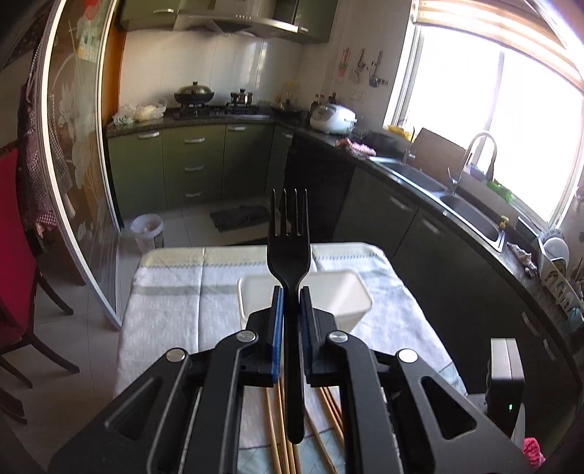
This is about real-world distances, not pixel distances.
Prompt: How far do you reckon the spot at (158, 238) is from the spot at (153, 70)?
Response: About 145.4 cm

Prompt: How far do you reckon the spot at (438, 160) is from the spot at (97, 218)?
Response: About 203.7 cm

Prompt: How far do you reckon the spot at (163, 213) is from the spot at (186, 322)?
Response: About 158.3 cm

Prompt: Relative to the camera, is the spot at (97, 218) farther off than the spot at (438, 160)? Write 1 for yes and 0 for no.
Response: 0

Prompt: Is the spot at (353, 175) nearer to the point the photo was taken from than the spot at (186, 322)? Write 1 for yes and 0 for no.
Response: 0

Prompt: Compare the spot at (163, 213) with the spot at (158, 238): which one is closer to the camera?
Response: The spot at (158, 238)

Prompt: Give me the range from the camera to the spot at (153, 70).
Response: About 122.3 cm

